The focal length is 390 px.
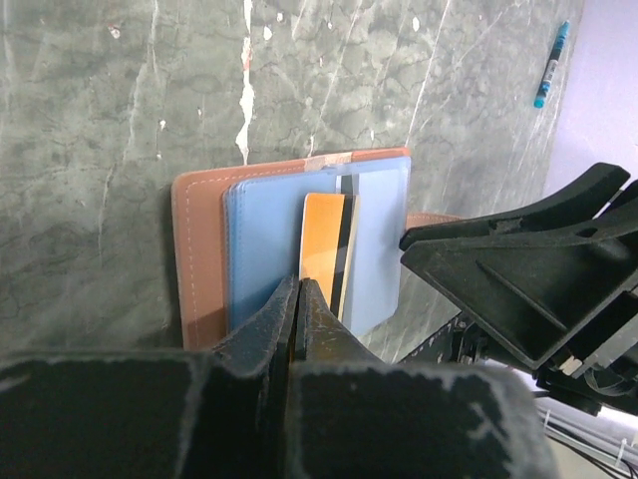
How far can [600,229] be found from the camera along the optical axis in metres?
0.168

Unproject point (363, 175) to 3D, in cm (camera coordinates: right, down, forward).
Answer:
(2.2, -3.2, 18.6)

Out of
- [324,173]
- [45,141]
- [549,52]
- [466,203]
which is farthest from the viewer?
[549,52]

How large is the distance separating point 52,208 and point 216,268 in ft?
0.173

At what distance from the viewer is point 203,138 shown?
0.126 metres

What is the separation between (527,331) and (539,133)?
1.319ft

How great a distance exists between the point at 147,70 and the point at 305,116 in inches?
2.67

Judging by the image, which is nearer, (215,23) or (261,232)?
(215,23)

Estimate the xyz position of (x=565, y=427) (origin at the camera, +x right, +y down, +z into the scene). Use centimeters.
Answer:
(42.5, 31.8, 66.2)

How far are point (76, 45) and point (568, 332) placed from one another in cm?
21.1

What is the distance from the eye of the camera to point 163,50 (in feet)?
0.361

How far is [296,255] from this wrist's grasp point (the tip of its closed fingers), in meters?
0.020

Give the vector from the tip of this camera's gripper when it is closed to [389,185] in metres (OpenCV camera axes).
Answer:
(0.036, -0.049, 0.056)

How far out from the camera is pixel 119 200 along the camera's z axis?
0.110 metres

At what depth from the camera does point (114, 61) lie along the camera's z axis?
101 millimetres

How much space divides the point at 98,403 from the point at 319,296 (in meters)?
0.092

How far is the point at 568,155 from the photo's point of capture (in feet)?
2.050

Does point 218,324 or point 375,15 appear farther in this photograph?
point 375,15

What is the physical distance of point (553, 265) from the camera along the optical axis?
18.0 centimetres

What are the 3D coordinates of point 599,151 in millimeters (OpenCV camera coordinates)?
(437, -141, 598)

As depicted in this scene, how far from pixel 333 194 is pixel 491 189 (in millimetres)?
276

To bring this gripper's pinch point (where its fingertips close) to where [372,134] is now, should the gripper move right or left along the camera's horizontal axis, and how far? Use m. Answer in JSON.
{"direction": "right", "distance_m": 0.027}

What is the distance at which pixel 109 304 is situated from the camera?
114 mm

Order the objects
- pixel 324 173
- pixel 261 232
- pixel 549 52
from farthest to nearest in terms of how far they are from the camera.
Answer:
pixel 549 52 > pixel 324 173 > pixel 261 232

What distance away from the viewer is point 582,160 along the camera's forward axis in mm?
614

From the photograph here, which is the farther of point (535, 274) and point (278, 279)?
point (535, 274)

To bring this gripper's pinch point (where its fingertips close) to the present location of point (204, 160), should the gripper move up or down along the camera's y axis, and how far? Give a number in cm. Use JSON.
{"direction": "up", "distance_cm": 4.6}
